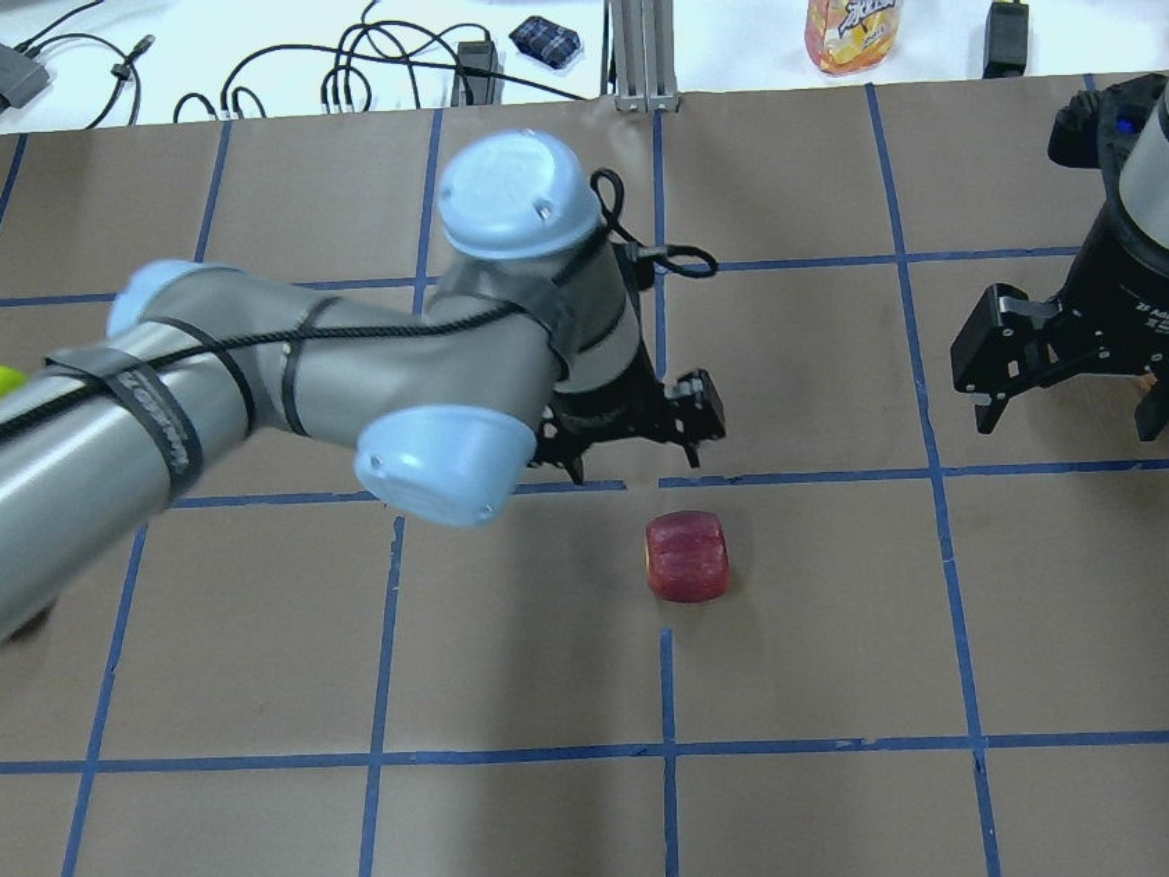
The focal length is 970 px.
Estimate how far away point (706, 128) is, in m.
1.050
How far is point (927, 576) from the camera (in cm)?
83.2
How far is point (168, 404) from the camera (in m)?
0.417
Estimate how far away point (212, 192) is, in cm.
105.5
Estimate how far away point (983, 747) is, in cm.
77.2
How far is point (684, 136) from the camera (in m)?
1.047
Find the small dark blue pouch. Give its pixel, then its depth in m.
(553, 45), 1.204 m
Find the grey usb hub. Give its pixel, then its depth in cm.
(3, 70), 122.6 cm
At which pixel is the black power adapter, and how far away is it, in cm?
(1006, 25), 118.2 cm
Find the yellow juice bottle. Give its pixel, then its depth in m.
(842, 36), 1.139 m
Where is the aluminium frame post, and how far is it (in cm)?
(641, 32), 97.2 cm
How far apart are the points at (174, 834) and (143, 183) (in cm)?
70.7
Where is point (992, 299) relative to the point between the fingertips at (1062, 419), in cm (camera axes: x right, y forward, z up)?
-7.0, -7.9, 5.4
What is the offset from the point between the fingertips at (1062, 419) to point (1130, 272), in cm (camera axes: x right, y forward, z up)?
-3.4, -14.7, 5.1
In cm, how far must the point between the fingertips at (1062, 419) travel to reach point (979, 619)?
29.4
